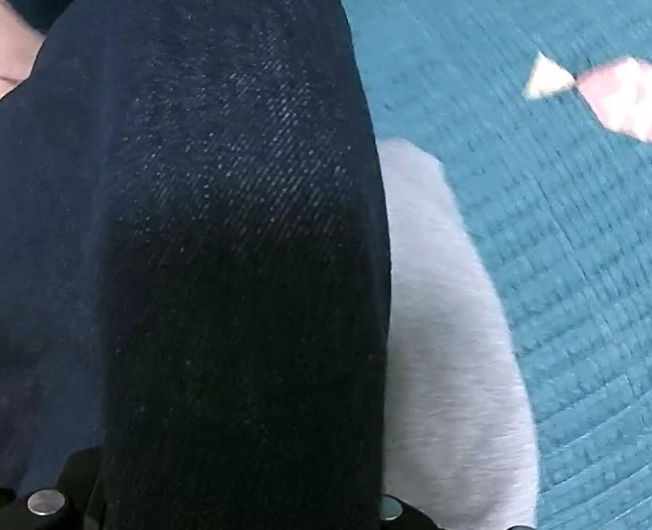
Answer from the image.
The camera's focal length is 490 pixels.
**Question:** How far apart are the surface at [272, 374] and the surface at [505, 131] in real space, point to point? Use inches.
**Answer:** 9.4

**Question:** Range to the surface at [272, 374]? Use inches.
**Answer:** 2.9

**Question:** Give me the range from the camera to the surface at [571, 489]. Use inches.
**Answer:** 7.9

**Question:** Distance of the surface at [545, 77] from the lens? Use inches.
**Answer:** 10.3

**Question:** Say the depth of the surface at [505, 131]. Use inches.
**Answer:** 10.3

**Question:** Is the surface at [574, 241] set back farther from the camera than the surface at [248, 416]?
**Answer:** Yes.

**Question:** Find the depth of the surface at [470, 262]. Use inches.
**Answer:** 9.8

